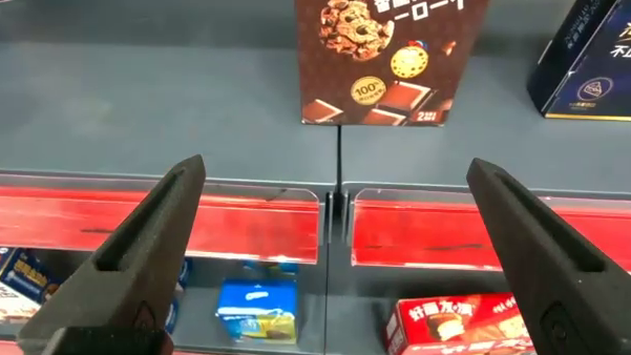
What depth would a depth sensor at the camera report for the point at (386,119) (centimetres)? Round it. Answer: 22 centimetres
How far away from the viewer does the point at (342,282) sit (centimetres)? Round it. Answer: 59 centimetres
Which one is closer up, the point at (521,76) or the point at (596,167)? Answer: the point at (596,167)
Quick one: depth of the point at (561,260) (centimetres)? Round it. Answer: 8 centimetres
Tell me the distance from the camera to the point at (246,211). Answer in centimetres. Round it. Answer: 19 centimetres
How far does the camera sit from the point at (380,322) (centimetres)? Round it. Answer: 54 centimetres
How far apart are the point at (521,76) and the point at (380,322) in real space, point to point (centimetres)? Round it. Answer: 43 centimetres
